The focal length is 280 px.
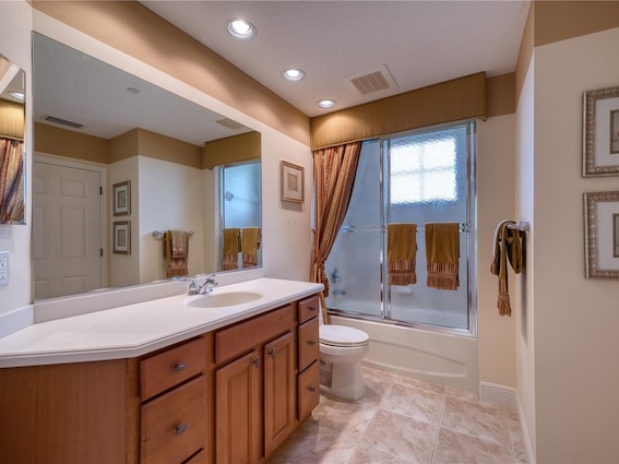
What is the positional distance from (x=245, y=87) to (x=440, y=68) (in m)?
1.47

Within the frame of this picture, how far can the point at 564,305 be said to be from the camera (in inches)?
51.0

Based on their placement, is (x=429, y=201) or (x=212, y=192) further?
(x=429, y=201)

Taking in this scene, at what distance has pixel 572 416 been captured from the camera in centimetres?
129

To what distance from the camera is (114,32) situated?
1.44 m

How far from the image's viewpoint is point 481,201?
2.13 m

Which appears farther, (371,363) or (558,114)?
(371,363)

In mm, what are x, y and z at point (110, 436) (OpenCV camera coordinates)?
(-632, 651, 917)

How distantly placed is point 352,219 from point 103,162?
2.06 metres

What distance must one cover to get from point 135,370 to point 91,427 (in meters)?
0.21

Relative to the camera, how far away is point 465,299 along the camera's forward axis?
2320mm

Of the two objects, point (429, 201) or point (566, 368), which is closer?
point (566, 368)

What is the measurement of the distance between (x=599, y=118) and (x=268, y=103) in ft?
6.87

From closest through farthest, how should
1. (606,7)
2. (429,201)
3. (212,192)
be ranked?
(606,7), (212,192), (429,201)

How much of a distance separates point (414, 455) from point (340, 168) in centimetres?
225

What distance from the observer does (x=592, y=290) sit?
1.25 meters

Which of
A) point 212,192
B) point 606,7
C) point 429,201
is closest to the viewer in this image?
point 606,7

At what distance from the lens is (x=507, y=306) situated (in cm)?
170

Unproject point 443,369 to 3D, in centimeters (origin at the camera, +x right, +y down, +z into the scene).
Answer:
(110, 113, 228)

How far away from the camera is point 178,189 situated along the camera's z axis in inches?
70.1

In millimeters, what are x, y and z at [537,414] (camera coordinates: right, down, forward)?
(1123, 896, 1357)

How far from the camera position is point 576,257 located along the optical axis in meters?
1.28

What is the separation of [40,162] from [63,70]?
437 mm
